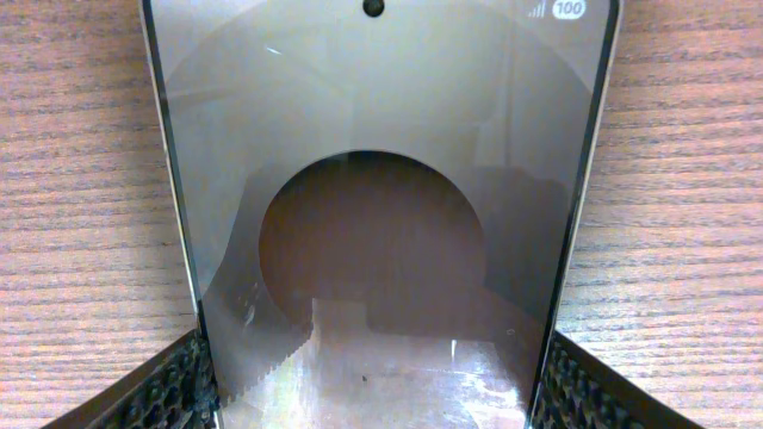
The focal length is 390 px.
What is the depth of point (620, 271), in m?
0.09
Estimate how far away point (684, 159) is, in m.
0.08
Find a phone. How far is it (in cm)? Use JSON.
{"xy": [379, 123], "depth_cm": 6.4}
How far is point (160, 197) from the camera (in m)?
0.08
